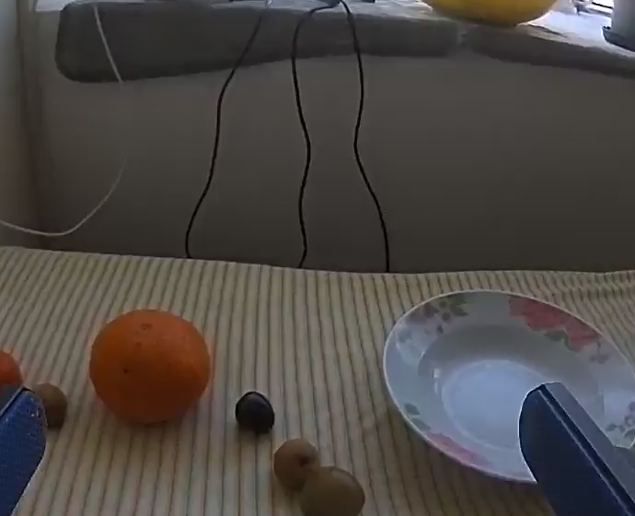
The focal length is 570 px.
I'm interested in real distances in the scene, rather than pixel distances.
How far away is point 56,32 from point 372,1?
36.9cm

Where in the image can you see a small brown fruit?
(51,402)

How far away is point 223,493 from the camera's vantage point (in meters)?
0.29

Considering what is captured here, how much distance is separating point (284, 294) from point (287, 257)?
19.6 cm

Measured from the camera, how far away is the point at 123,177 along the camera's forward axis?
583mm

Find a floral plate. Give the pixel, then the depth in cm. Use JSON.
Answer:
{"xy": [489, 349], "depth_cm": 39.1}

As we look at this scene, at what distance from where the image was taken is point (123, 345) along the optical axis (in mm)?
303

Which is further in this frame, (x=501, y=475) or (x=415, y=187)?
(x=415, y=187)

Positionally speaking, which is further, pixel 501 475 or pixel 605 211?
pixel 605 211

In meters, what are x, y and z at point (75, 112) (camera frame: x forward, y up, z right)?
(0.553, 0.154, -0.260)

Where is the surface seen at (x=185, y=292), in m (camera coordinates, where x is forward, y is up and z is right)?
(0.434, -0.028, -0.103)

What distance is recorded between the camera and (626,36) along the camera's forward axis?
24.12 inches

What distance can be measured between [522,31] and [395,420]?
0.44 m

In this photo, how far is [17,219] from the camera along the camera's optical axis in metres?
0.56

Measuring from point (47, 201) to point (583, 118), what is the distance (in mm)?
630

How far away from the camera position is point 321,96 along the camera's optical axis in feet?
1.80

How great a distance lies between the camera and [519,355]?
1.270 feet

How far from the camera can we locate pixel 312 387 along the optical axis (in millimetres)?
363

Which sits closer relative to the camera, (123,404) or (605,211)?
(123,404)
